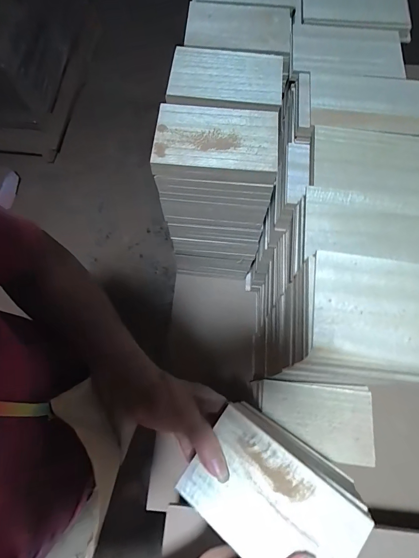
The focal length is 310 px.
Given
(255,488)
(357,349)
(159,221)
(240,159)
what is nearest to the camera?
(357,349)

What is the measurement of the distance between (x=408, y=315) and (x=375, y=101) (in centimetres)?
31.7

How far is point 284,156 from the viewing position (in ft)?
1.350

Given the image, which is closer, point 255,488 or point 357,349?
point 357,349

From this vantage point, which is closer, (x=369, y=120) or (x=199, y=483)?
(x=199, y=483)

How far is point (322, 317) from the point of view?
0.933 ft

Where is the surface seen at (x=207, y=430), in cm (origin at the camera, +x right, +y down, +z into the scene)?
(-0.2, 15.2, 32.0)

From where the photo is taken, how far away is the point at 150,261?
1.580 meters

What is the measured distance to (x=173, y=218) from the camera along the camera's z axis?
512 millimetres

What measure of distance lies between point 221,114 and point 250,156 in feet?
0.251

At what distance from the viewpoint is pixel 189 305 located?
789 millimetres

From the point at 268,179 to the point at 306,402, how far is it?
1.065 ft

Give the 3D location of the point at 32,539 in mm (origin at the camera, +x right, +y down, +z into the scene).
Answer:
(-164, 242, 303)

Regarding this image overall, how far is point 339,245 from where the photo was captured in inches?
13.21

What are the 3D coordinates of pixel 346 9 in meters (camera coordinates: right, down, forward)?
(0.225, -0.443, 0.492)

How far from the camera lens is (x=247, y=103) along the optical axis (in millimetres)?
436

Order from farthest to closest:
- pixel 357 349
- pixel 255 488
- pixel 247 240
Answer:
1. pixel 247 240
2. pixel 255 488
3. pixel 357 349

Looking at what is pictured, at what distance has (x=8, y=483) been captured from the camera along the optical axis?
0.826 feet

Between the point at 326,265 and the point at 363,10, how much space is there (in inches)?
19.11

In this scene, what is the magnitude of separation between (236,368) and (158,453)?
24.6 cm

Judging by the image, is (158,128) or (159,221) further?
(159,221)

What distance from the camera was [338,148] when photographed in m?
0.385

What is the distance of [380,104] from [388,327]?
1.076 feet
